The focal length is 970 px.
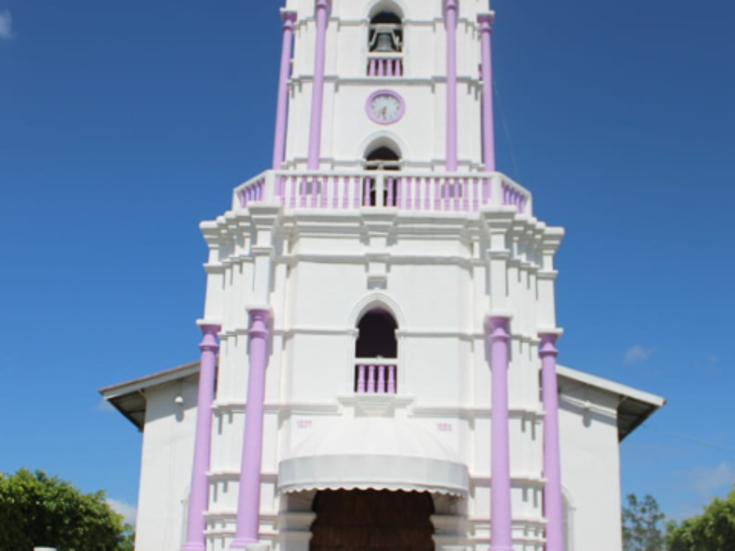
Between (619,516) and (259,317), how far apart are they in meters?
8.78

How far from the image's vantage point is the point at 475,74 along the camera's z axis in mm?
21787

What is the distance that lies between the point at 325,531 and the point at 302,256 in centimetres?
514

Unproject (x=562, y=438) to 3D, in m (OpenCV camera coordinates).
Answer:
(4.31, 3.60, 21.36)

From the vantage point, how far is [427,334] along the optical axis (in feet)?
59.3

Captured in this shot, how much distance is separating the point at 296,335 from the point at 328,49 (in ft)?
23.7

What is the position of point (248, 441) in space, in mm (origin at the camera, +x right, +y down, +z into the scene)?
(-2082, 2915, 17003)

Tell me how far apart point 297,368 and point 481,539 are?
4.51 m

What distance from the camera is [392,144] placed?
69.6 feet

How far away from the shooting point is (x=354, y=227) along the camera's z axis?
18.7 meters

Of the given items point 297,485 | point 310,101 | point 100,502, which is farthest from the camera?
point 100,502

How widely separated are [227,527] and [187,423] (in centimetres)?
497

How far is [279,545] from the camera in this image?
16756mm

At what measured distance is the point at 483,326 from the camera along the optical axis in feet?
59.8

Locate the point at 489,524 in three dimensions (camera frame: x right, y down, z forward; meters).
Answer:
(2.12, 4.33, 16.82)

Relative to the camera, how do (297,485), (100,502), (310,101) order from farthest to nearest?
(100,502) → (310,101) → (297,485)

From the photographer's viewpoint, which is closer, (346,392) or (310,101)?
(346,392)

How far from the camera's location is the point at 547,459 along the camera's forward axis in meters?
17.6

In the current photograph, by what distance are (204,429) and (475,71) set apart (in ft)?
32.6

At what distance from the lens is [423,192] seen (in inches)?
748

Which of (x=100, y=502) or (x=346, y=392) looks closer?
(x=346, y=392)

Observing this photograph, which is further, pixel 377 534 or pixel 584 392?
pixel 584 392

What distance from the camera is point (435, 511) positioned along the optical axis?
1700cm
